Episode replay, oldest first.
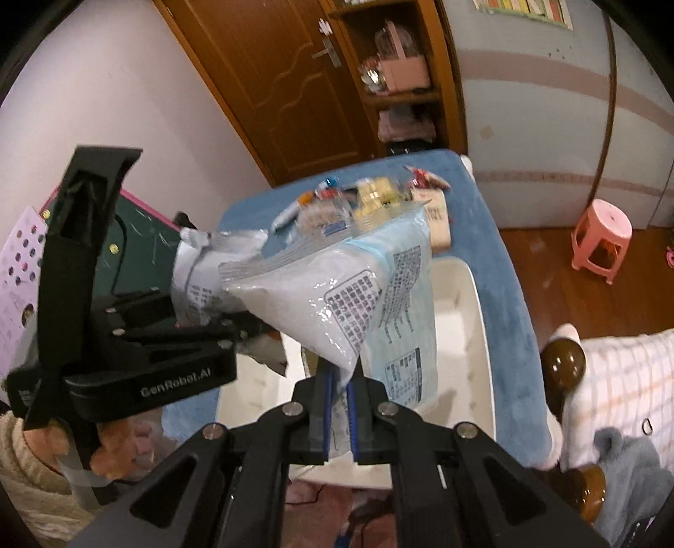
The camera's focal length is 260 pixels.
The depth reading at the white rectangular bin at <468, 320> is 29.5 centimetres.
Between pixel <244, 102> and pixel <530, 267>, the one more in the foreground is pixel <530, 267>.
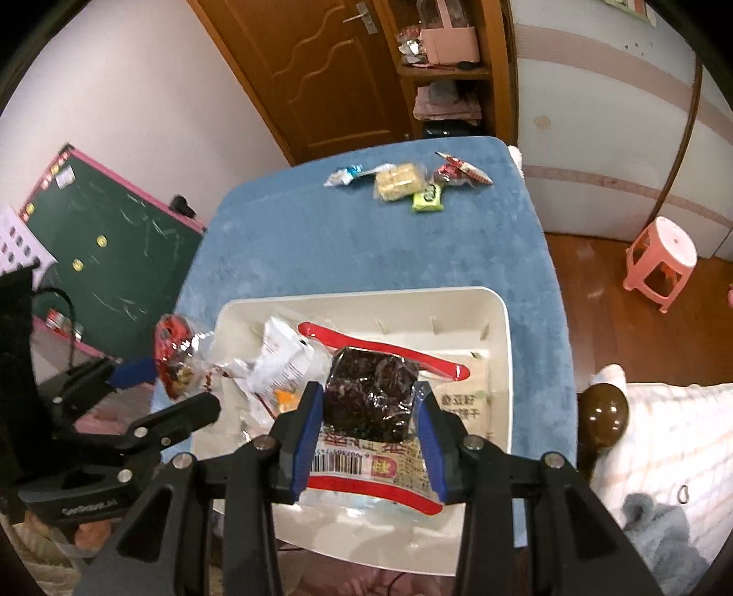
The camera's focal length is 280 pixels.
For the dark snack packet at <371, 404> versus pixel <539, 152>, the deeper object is pixel <539, 152>.
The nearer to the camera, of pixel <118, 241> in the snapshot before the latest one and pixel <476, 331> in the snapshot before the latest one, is pixel <476, 331> in the snapshot before the latest one.
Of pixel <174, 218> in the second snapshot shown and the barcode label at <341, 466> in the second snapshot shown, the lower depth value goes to the barcode label at <341, 466> in the second snapshot shown.
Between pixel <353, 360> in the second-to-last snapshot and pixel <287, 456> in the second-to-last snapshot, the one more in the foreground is pixel <287, 456> in the second-to-last snapshot.
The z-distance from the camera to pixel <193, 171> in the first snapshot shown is 112.3 centimetres.
